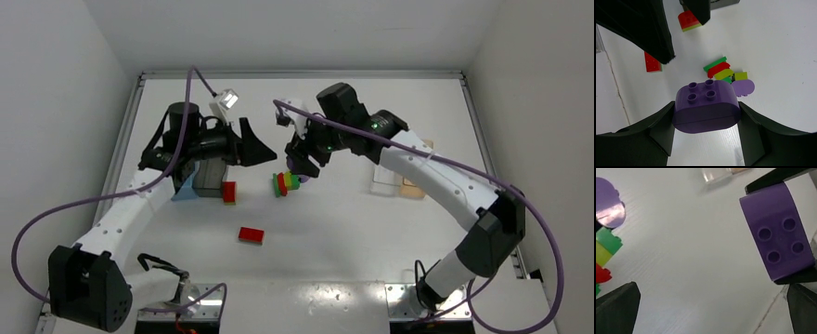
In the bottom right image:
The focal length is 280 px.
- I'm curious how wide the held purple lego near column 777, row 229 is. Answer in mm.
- My estimate is 31mm.
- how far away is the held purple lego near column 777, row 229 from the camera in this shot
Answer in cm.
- About 17.4cm from the camera.
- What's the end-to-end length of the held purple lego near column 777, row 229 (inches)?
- 2.3in or so.
